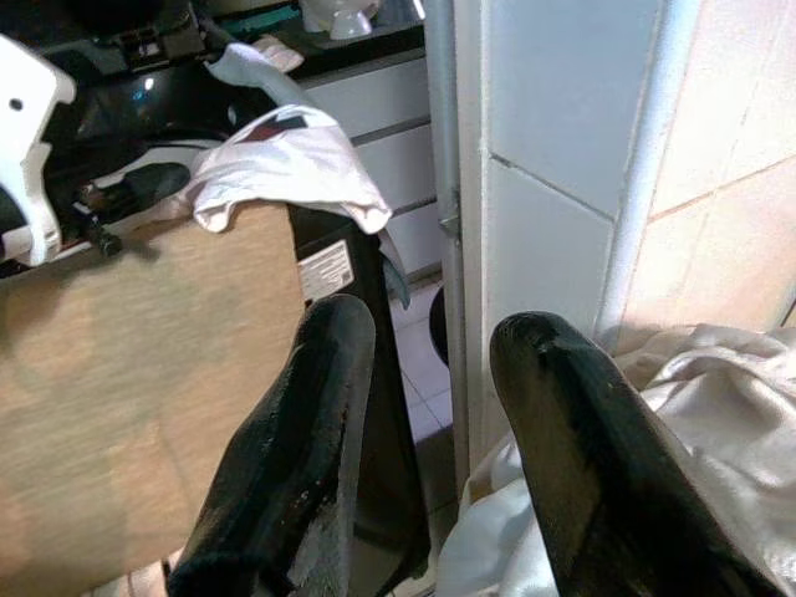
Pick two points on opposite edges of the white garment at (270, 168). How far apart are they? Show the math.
Physical size ≈ 13.3 cm
Edge pixels: (192, 168), (364, 170)
Apparent size = √((364 − 192)² + (170 − 168)²) = 172 px
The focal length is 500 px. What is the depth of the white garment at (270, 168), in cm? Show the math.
Distance = focal length × physical size / apparent size = 500 × 13.3 / 172 = 38.7 cm
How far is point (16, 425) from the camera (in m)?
0.36
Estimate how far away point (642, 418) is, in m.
0.07
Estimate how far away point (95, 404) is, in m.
0.37
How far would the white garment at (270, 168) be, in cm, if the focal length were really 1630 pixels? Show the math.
Distance = focal length × physical size / apparent size = 1630 × 13.3 / 172 = 126.0 cm
